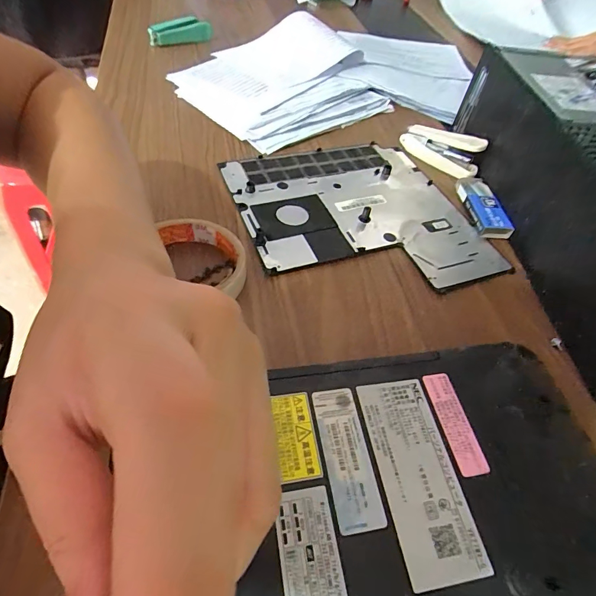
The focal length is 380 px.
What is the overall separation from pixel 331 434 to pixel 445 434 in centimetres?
6.3

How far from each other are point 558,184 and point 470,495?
0.346 m

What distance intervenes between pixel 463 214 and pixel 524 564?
0.984 ft

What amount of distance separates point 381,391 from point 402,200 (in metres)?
0.235

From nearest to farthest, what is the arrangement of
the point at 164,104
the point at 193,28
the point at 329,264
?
the point at 329,264, the point at 164,104, the point at 193,28

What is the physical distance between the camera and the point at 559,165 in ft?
1.246

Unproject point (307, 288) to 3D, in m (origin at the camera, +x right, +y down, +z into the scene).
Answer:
(0.008, -0.007, 0.310)

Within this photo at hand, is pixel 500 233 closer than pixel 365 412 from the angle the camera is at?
No

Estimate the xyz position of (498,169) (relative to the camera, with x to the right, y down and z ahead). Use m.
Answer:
(0.212, -0.135, 0.407)

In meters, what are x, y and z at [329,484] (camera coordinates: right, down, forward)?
(0.015, 0.092, 0.189)

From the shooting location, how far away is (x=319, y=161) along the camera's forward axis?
0.417 metres

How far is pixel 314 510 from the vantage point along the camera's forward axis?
0.596ft

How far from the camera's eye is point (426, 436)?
209 mm

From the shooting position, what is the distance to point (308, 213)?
14.30 inches

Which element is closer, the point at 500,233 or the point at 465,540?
the point at 465,540

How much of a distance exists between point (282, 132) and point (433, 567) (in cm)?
41.0

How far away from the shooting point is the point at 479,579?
6.76 inches

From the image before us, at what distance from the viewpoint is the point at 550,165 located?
1.254 feet

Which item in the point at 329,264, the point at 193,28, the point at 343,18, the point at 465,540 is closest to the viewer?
the point at 465,540

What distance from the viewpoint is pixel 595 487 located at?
203 mm

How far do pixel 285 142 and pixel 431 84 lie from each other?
31.1 cm

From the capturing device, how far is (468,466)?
20.1 cm

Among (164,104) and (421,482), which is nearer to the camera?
(421,482)
